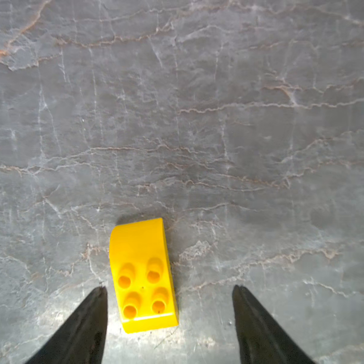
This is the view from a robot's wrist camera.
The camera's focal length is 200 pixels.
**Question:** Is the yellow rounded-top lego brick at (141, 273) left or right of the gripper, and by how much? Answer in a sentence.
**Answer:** With respect to the gripper tips, the lateral displacement of the yellow rounded-top lego brick at (141, 273) is 1.7 cm to the left.

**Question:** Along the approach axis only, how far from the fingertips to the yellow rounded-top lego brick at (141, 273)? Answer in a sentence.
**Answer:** Along the gripper's pointing direction, the yellow rounded-top lego brick at (141, 273) lies ahead of the fingertips by 1.8 cm.

